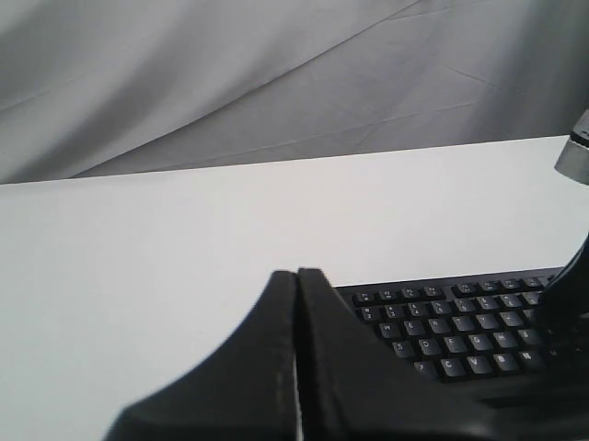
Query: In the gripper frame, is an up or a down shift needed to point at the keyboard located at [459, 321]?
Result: Go down.
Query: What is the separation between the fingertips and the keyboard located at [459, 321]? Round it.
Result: That's about 27 cm.
